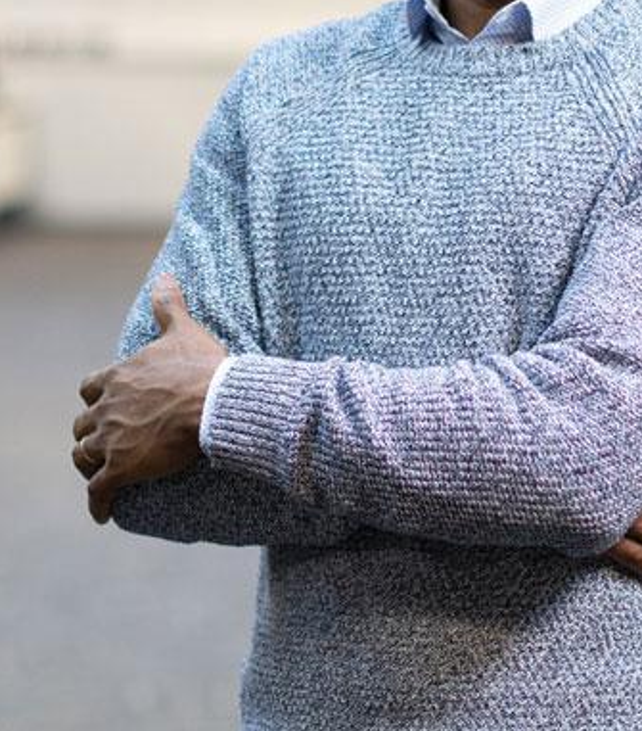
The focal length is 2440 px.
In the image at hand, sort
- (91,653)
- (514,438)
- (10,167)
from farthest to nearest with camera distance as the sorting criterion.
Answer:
(10,167)
(91,653)
(514,438)

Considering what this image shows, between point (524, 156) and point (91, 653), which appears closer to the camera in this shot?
point (524, 156)

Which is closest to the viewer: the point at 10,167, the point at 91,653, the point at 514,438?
the point at 514,438

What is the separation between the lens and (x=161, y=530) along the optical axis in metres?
1.73

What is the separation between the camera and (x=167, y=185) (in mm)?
17022

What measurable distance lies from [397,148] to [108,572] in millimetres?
5002

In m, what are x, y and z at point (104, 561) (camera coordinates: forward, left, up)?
(6.74, 0.60, -0.54)

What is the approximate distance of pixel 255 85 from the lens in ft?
5.89

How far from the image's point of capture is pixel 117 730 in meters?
5.14

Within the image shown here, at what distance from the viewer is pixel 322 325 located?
5.58ft

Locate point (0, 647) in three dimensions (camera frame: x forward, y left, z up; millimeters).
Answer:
(5805, 761, -671)

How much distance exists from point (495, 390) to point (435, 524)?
0.10 m

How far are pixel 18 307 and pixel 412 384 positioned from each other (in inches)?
418

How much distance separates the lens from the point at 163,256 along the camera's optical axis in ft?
5.89

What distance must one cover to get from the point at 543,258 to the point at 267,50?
0.30 meters

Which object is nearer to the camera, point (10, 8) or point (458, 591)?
point (458, 591)

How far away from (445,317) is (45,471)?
6.40m

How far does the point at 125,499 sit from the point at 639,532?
1.18 feet

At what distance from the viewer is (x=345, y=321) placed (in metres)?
1.69

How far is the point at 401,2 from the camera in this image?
1.79 m

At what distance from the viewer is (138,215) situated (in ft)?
56.1

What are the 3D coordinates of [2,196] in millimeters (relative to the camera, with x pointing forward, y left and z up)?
(16045, 2105, 1115)

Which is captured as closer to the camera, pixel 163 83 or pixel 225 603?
pixel 225 603
